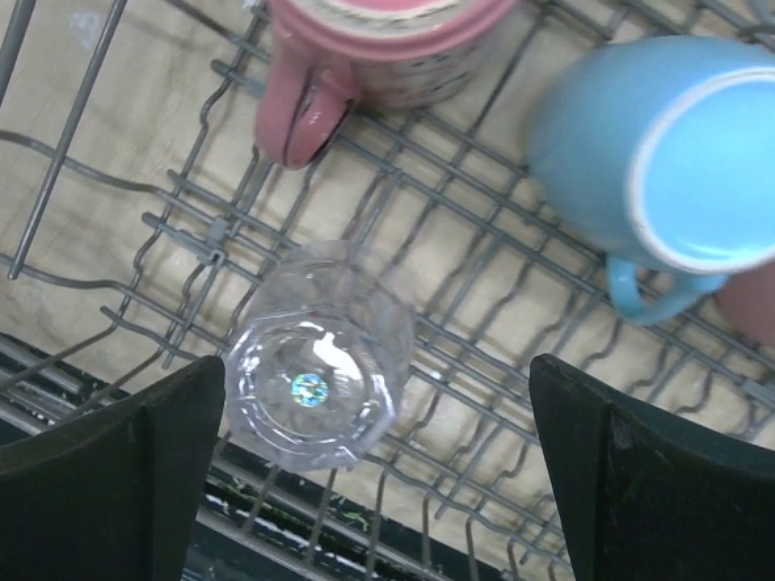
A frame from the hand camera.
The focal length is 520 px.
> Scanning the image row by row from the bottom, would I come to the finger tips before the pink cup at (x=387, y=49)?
Yes.
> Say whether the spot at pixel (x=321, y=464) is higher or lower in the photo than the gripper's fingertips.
The spot at pixel (x=321, y=464) is lower in the photo.
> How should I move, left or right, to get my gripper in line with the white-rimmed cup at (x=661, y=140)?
Easy: right.
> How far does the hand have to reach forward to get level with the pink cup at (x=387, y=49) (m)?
Still 0.057 metres.
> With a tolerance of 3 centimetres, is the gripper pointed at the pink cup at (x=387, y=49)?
No
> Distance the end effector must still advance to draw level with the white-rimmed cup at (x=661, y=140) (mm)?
44 millimetres in the pointing direction.
